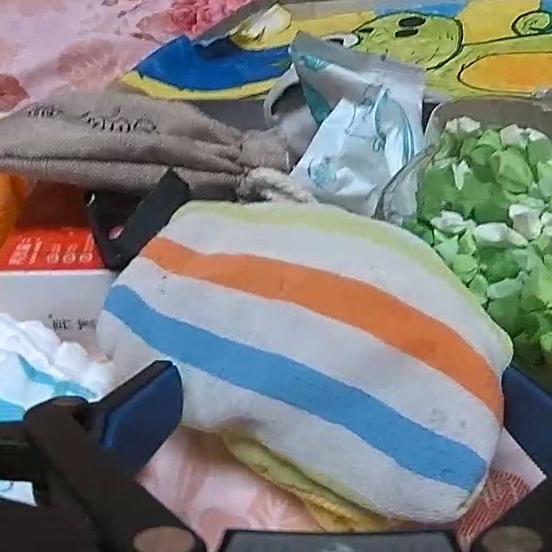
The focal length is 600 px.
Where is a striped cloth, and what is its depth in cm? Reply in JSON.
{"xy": [321, 341], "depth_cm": 14.6}
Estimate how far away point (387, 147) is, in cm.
24.8
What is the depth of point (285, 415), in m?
0.143
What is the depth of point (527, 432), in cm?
12.1
